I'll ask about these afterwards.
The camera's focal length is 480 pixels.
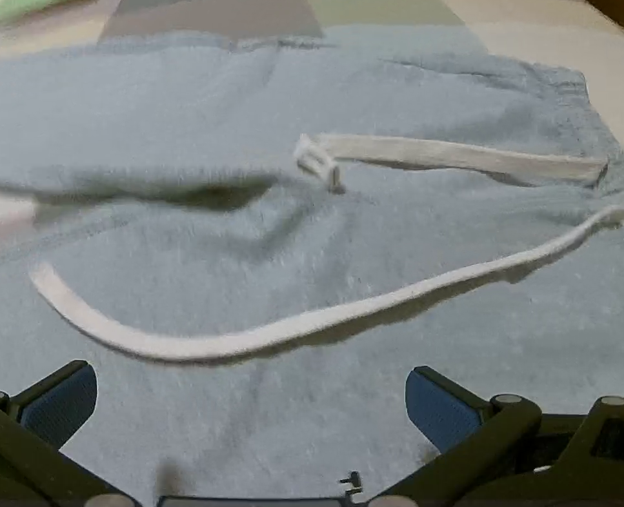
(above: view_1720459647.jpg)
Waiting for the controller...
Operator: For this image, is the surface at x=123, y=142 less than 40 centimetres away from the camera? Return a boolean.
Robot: true
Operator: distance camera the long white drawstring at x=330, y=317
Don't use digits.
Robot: twenty-two centimetres
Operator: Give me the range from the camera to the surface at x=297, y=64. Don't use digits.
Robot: thirty-nine centimetres
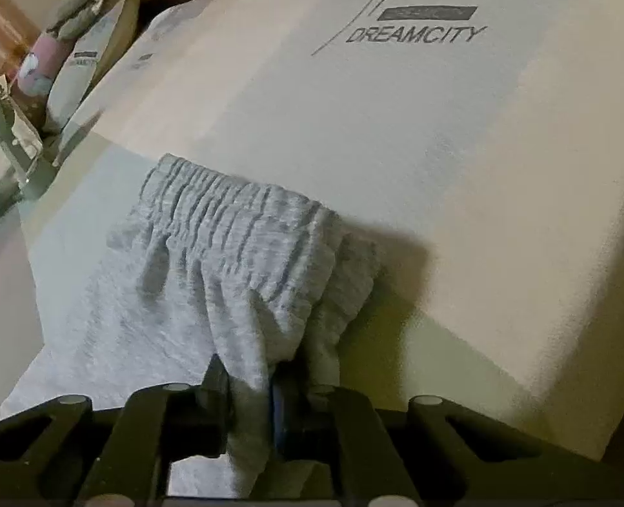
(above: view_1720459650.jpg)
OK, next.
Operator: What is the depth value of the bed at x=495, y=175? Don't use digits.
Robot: seventeen centimetres
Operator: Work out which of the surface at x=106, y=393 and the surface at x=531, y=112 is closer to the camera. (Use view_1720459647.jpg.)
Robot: the surface at x=106, y=393
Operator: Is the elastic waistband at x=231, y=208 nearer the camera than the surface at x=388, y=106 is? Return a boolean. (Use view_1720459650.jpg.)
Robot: true
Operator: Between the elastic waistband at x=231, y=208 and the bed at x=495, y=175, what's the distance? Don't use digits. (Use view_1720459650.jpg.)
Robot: ten centimetres
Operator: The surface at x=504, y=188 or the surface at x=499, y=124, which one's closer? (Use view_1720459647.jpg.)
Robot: the surface at x=504, y=188
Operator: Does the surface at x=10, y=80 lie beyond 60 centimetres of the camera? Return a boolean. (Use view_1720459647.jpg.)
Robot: false
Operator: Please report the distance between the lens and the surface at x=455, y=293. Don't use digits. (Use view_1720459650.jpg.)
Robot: sixteen centimetres
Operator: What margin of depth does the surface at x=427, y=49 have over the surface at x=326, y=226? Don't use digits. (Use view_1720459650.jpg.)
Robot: nine centimetres
